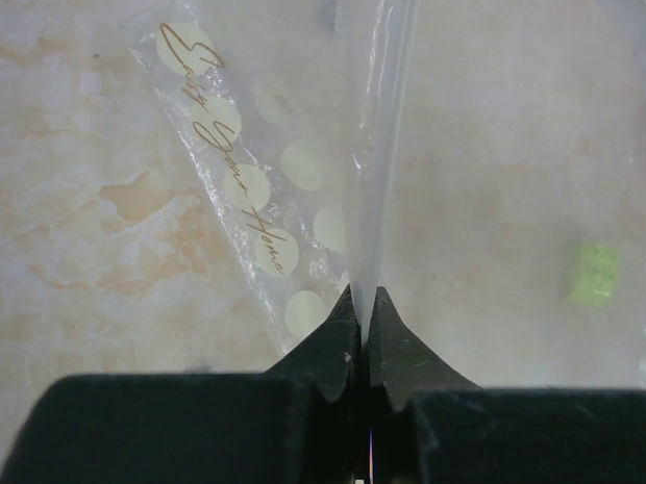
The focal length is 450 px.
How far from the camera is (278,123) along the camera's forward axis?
1.028 ft

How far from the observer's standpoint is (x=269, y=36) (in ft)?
1.070

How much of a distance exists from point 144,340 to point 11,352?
0.222 ft

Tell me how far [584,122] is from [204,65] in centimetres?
31.2

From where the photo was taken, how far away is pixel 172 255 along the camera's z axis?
0.290m

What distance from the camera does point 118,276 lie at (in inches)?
11.11

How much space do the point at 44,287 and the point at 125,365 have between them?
2.54 inches

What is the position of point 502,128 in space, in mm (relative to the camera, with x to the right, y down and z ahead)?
(146, -92, 352)

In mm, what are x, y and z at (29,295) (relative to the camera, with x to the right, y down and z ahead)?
(-167, 30, 272)

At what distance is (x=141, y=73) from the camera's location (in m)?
0.305

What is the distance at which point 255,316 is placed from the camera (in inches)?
11.54

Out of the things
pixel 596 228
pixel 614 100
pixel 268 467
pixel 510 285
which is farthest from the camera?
pixel 614 100

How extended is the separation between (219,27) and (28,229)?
0.586 ft

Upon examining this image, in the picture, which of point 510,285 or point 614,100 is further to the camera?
point 614,100

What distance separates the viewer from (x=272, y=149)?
12.17 inches

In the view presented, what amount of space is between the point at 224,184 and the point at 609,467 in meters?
0.291

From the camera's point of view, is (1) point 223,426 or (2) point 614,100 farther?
(2) point 614,100

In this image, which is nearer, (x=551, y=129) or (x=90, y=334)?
(x=90, y=334)

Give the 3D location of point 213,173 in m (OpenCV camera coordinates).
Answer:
(-0.071, -0.045, 0.302)

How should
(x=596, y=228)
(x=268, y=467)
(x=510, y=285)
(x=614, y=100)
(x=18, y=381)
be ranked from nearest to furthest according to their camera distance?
1. (x=268, y=467)
2. (x=18, y=381)
3. (x=510, y=285)
4. (x=596, y=228)
5. (x=614, y=100)

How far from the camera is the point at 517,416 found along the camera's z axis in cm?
3.1

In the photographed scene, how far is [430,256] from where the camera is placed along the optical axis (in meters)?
0.322

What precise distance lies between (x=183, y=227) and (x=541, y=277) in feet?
0.865
